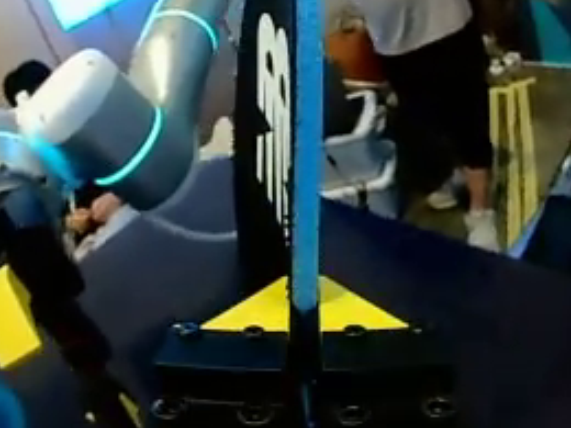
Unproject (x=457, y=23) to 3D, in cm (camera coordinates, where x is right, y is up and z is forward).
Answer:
(50.5, 53.9, 120.0)

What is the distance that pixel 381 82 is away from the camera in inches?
71.38

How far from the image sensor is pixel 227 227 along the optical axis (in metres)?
0.860

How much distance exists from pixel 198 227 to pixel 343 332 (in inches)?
32.81

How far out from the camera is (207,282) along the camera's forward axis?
755 mm

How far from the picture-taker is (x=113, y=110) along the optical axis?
1.287 ft

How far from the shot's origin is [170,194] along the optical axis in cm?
46.3

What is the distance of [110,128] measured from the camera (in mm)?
396

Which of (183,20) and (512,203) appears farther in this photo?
(512,203)

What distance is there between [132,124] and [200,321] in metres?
0.367

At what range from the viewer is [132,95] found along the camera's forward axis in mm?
411

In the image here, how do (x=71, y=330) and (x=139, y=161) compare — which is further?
(x=139, y=161)

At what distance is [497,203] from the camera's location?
1.628 metres

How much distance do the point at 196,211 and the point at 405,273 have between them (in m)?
0.498

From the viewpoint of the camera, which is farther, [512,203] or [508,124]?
[508,124]

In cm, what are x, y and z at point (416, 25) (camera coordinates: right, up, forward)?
(37.2, 52.4, 119.8)

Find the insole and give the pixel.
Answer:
[284, 102]

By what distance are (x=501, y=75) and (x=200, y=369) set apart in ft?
8.625
